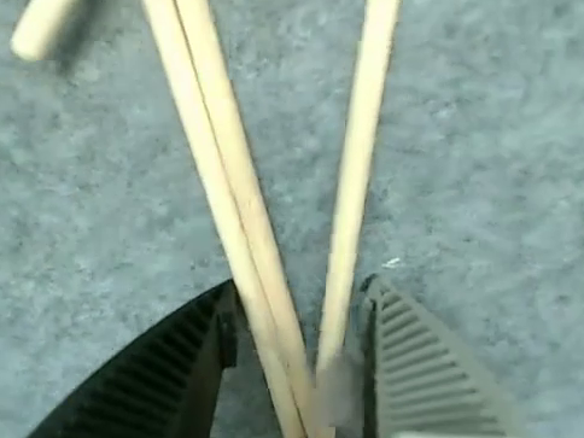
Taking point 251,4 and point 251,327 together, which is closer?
point 251,4

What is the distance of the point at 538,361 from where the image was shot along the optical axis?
0.118 metres

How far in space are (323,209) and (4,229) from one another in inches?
2.43

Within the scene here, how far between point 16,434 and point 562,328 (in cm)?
12.4

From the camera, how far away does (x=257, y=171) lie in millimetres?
99

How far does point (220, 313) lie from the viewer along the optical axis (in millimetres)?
107

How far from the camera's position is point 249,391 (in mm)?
123

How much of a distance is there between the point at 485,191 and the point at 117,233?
6.9 cm

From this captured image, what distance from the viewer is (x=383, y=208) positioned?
0.103 m

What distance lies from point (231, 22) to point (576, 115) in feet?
0.199

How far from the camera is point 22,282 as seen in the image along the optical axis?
108mm

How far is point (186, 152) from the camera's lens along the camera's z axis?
9.7cm

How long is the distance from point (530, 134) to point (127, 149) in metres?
0.071

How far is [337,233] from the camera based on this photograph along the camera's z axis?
10.4 centimetres

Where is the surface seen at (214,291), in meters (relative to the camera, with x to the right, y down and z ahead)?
(-0.016, 0.015, 0.109)

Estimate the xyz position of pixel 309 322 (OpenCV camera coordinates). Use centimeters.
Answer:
(0.4, 2.2, 11.4)

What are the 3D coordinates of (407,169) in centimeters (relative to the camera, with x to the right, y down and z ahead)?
(2.1, -0.9, 9.9)

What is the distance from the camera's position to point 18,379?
0.119 m

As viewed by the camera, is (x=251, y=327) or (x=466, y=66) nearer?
(x=466, y=66)
